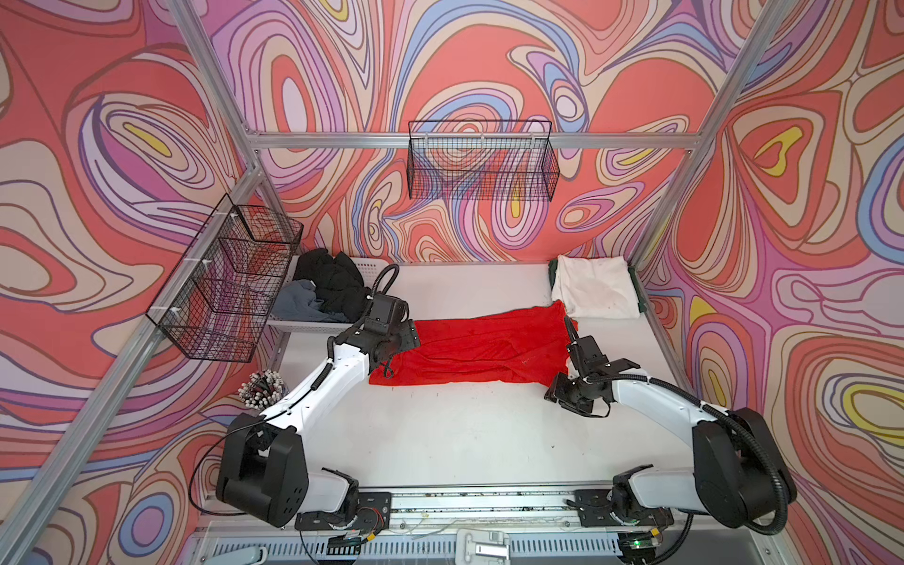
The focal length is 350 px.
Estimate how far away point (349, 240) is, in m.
1.213
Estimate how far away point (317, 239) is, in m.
1.201
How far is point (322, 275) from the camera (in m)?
1.073
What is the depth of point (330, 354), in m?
0.549
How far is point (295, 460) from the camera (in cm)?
41.9
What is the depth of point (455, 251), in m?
1.258
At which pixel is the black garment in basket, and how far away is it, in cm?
(341, 290), 100.5 cm
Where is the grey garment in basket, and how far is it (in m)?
(296, 302), 1.007 m
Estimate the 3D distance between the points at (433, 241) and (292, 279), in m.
0.480
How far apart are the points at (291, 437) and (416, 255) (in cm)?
90.4
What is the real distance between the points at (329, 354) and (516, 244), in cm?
85.6
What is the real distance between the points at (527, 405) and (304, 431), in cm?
62.1
